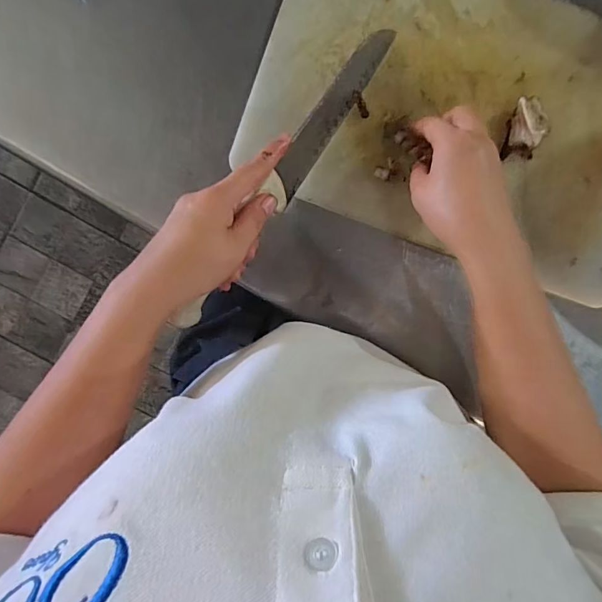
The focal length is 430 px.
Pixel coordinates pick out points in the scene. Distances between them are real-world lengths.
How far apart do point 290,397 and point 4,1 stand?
41.2cm

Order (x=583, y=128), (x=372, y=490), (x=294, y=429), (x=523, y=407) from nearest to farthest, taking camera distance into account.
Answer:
(x=372, y=490) < (x=294, y=429) < (x=523, y=407) < (x=583, y=128)

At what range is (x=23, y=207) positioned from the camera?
121.1 cm

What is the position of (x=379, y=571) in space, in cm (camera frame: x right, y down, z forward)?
(3.0, 10.1, 15.6)

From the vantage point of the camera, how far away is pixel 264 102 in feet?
1.252

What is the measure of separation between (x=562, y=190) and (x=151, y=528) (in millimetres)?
410

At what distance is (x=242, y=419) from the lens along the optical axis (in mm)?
203

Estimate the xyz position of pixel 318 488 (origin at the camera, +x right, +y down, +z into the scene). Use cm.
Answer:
(0.8, 7.9, 18.0)

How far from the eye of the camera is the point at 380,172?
380mm

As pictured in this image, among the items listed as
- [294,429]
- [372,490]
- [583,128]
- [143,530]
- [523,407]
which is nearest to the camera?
[143,530]

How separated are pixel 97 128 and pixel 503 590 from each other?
426 millimetres

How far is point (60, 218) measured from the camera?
1210 mm

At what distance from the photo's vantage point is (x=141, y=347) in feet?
0.958

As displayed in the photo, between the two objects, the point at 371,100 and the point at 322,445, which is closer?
the point at 322,445

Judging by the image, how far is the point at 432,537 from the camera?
0.167 metres

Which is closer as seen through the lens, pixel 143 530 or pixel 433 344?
pixel 143 530

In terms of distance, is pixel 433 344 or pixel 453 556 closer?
pixel 453 556

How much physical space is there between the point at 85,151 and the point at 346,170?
0.735 feet

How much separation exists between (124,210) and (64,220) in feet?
3.168

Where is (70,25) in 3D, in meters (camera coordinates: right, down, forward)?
(-0.190, -0.230, 0.383)

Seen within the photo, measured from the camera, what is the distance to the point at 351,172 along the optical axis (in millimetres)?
384

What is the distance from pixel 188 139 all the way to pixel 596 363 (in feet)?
1.396

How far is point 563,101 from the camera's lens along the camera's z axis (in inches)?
14.93
